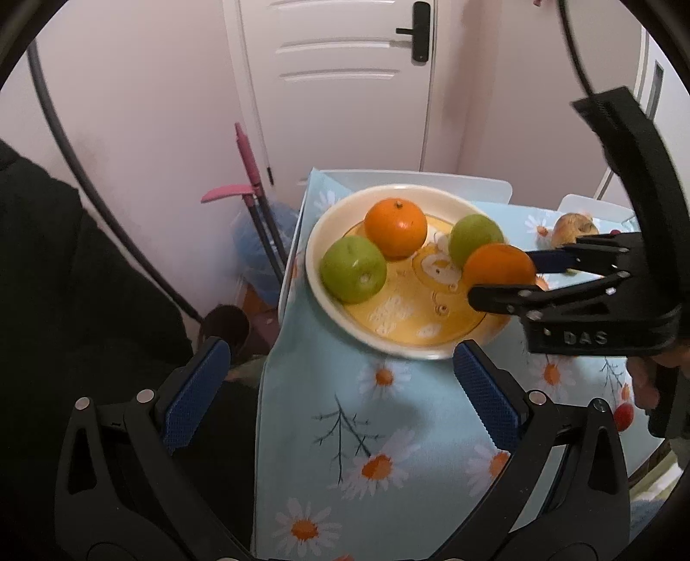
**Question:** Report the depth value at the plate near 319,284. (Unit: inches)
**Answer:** 8.2 in

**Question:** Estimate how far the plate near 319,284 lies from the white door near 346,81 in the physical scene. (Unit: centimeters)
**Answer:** 100.1 cm

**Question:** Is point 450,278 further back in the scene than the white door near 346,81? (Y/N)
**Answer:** N

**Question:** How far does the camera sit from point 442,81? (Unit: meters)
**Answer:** 0.829 m

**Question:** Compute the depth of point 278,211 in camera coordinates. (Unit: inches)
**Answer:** 31.9 in

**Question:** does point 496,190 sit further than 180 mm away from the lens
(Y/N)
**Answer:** Y

